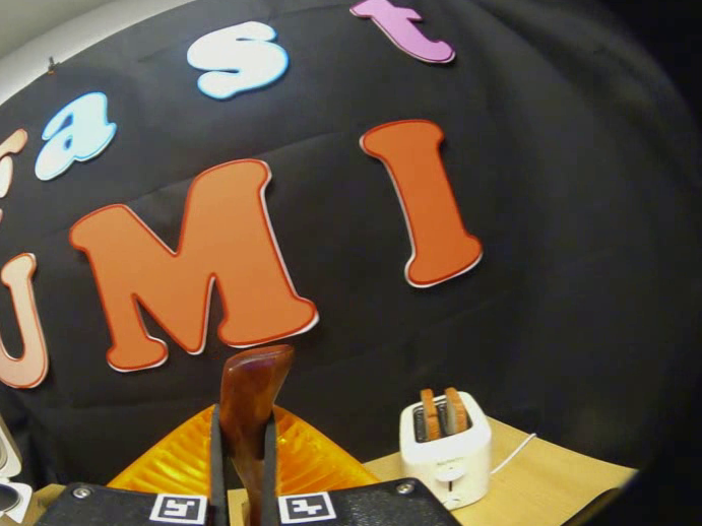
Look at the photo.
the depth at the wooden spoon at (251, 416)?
100 mm
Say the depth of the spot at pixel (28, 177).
379 mm
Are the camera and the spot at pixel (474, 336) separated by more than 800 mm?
no
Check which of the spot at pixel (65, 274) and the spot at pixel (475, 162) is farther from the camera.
the spot at pixel (475, 162)
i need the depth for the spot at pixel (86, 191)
400 mm
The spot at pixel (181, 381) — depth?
411 mm
